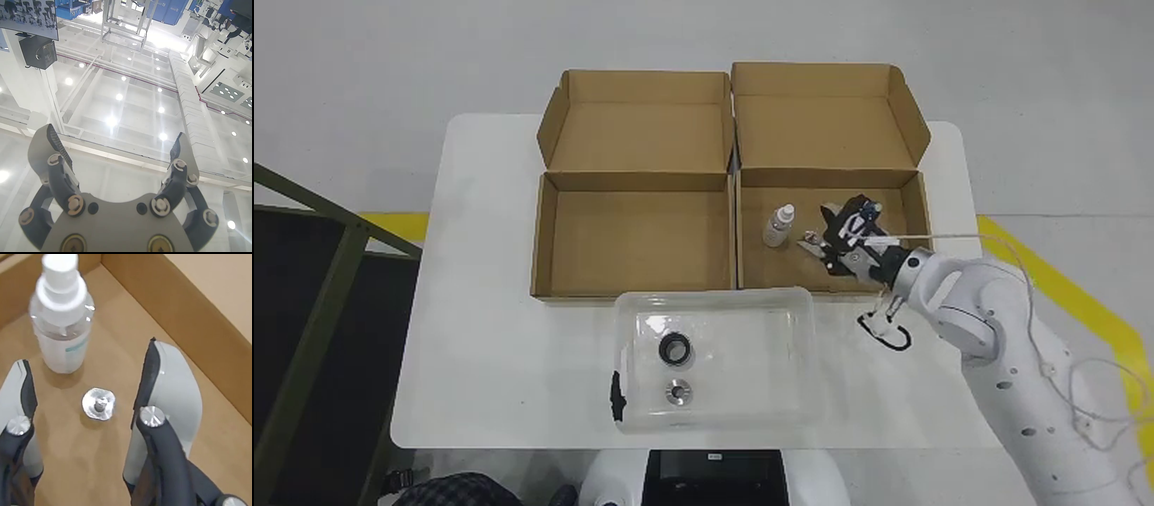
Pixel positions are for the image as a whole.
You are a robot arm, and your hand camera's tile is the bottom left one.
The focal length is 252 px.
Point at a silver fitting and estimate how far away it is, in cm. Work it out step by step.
Location: (98, 403)
Endpoints: (81, 400), (114, 407)
Apparent size = sqrt((114 - 81)**2 + (407 - 400)**2) = 34 px
True size ~ 2.5 cm
Distance = focal length * true size / apparent size = 252 * 2.5 / 34 = 18.5 cm
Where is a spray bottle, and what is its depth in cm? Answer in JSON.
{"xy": [62, 320], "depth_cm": 14.0}
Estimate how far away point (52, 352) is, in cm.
18.1
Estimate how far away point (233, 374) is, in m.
0.217
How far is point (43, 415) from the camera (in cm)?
22.5
